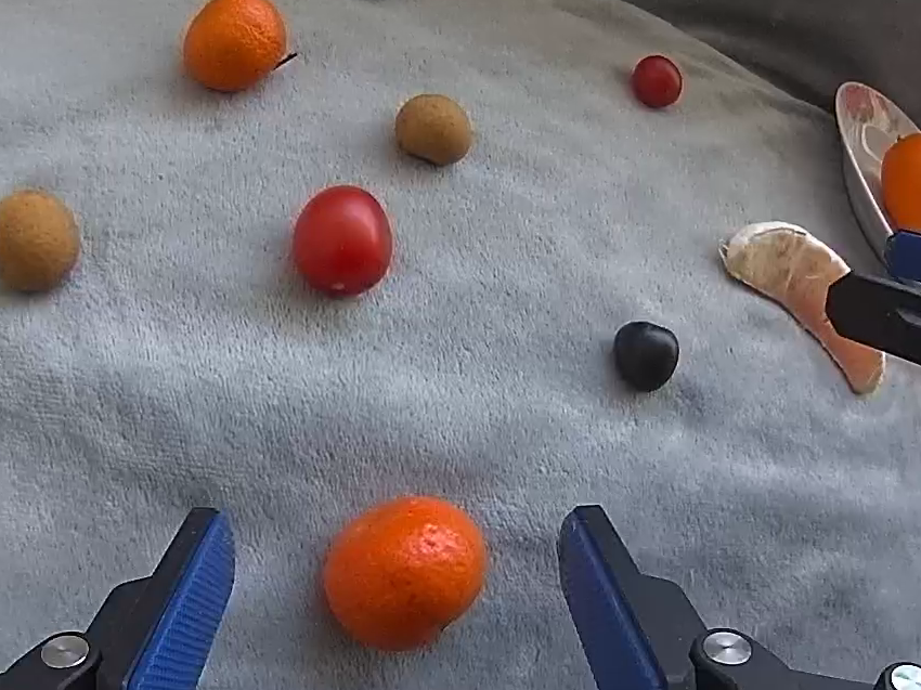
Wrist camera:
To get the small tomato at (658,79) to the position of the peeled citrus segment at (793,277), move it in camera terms 5.6 centimetres to the right, 9.4 centimetres down and 1.7 centimetres back.
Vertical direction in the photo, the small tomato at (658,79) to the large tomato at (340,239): down.
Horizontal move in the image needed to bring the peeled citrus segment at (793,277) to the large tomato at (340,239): left.
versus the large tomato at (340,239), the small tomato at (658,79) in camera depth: farther
